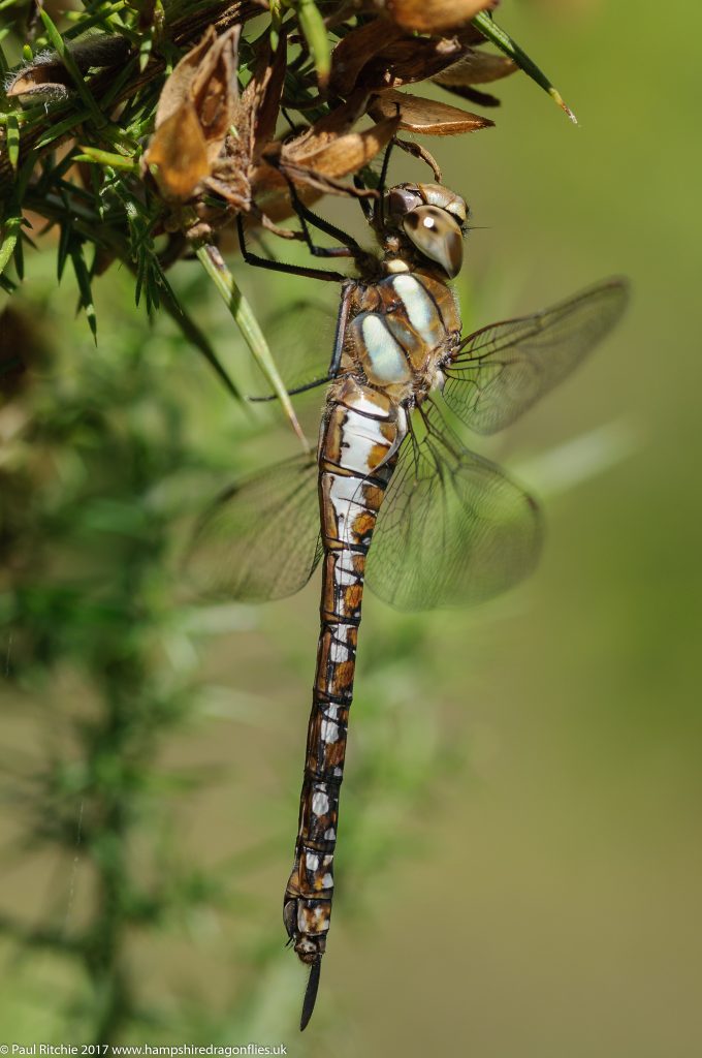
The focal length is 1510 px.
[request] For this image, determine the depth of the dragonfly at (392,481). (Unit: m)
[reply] I'd say 0.121 metres.
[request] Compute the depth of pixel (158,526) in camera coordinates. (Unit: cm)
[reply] Its depth is about 11.7 centimetres.
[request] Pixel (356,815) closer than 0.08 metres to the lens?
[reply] No
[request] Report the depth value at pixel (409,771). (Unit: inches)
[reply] Depth: 5.2 inches.
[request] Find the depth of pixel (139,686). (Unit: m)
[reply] 0.118 metres.
